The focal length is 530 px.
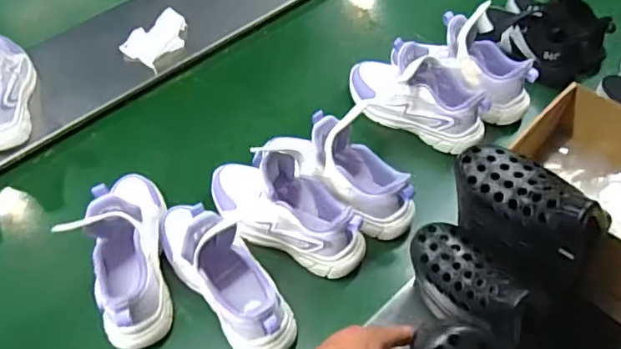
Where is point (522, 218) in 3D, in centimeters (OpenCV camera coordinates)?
(20.9, 4.3, 52.3)

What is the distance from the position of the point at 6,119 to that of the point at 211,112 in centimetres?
31.6

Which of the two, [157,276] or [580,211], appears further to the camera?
[157,276]

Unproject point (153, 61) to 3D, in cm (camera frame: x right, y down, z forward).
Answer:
(-28.5, -20.5, 95.7)

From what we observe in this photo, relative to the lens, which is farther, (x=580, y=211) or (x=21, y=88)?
(x=21, y=88)

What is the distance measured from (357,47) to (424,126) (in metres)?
0.263

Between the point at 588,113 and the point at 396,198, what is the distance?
0.341 metres

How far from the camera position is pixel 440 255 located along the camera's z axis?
55.9cm

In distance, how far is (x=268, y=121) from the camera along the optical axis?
0.897 m

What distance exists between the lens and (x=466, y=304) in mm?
529

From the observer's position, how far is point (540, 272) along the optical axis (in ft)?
1.808

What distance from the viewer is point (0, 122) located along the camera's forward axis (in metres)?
0.806

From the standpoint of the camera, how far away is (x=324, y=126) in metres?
0.719

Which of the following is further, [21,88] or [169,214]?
[21,88]

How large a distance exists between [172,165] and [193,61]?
0.737ft

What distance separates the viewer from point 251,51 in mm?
1010

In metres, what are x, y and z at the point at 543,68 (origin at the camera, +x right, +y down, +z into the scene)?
(0.411, -0.186, 0.931)

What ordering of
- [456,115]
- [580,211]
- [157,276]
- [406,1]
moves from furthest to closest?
[406,1] > [456,115] > [157,276] > [580,211]

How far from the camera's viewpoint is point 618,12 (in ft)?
3.586

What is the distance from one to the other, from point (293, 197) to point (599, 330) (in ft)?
1.381

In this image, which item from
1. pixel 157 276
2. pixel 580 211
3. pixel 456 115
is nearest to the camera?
pixel 580 211

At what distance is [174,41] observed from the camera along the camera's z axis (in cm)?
98.6

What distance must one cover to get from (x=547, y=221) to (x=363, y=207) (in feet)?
0.902
